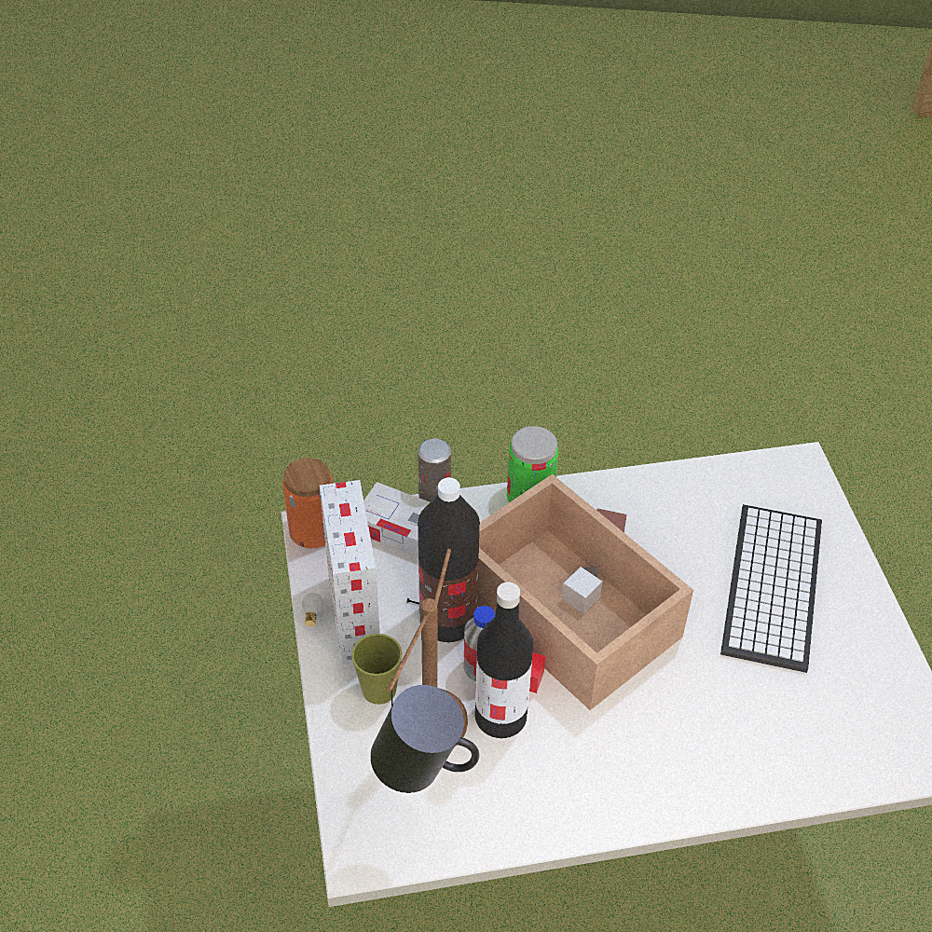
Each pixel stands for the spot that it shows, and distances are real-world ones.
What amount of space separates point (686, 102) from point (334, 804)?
322.6 centimetres

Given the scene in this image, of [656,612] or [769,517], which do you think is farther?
[769,517]

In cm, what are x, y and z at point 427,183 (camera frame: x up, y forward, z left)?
(87.4, 413.3, 12.0)

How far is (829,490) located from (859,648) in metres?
0.32

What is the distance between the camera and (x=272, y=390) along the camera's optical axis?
351.5 centimetres

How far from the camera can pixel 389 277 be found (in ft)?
12.56

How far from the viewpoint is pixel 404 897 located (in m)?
2.58

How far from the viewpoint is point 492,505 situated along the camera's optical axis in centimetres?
222.2

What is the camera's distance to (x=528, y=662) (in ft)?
5.95

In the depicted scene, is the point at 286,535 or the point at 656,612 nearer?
the point at 656,612

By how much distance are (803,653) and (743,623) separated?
3.96 inches

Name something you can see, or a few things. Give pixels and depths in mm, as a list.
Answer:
- cup (376, 661): 1969 mm
- bulb (312, 608): 2042 mm

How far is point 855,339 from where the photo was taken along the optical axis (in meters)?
3.68

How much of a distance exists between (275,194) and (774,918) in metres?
2.56

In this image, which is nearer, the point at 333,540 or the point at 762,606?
the point at 333,540

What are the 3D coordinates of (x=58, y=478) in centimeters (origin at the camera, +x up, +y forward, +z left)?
(-3.1, 329.7, 100.5)

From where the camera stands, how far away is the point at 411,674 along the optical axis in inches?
78.64

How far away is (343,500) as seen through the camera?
1.93m
